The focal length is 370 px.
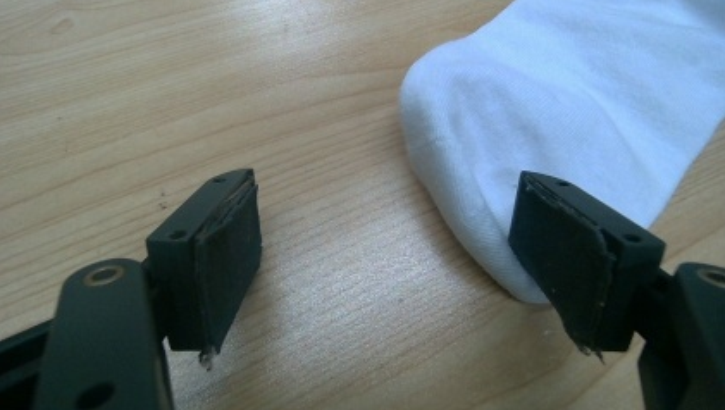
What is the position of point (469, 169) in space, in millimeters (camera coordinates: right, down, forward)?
(28, -9, 98)

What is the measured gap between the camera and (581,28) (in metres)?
0.140

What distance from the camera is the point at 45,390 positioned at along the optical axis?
0.045m

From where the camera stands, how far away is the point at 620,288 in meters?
0.065

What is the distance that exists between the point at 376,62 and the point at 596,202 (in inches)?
3.51

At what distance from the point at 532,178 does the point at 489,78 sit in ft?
0.127

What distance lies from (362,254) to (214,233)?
4.5 centimetres

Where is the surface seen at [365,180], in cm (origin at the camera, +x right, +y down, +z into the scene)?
(0.1, -0.8, 11.4)

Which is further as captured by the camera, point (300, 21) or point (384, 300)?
point (300, 21)

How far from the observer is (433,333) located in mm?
95

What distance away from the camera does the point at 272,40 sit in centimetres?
13.8

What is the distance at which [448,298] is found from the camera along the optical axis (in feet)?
0.326

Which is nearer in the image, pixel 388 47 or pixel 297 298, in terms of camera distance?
pixel 297 298

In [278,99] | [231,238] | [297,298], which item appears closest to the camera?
[231,238]

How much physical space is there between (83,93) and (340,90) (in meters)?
0.086

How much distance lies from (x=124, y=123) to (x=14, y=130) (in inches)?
1.30

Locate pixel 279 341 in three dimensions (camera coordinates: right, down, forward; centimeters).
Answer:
(-2.1, 3.4, 9.3)

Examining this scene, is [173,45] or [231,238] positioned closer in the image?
[231,238]

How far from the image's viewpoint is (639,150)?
12.0 centimetres

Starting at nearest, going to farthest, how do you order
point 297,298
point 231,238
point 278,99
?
point 231,238 < point 297,298 < point 278,99

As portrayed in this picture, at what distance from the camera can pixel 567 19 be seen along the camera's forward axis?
0.141 meters

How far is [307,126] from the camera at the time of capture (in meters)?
0.122
